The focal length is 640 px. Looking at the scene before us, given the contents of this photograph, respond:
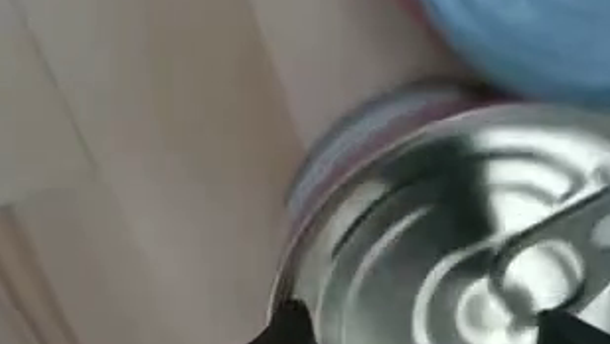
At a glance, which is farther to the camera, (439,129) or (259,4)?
(259,4)

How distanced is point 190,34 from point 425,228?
0.206ft

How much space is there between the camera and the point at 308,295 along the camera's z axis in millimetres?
115

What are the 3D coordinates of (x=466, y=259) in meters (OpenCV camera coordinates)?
(0.030, 0.016, 0.115)

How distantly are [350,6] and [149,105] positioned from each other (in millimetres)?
47

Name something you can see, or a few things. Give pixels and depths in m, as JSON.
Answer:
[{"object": "silver pull-tab tin", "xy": [492, 303], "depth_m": 0.117}]

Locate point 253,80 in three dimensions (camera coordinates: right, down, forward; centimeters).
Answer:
(-1.0, -1.9, 14.0)

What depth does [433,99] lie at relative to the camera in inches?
5.30

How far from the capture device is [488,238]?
114 mm

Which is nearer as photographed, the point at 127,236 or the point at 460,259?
the point at 460,259

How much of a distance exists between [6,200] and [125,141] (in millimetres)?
29

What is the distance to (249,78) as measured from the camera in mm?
140

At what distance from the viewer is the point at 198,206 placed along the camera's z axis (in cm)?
14.7

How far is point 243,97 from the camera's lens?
5.54 inches

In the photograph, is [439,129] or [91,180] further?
[91,180]

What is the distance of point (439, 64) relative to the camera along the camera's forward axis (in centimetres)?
14.1

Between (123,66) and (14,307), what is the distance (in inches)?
2.45

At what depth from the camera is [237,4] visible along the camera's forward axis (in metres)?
0.135
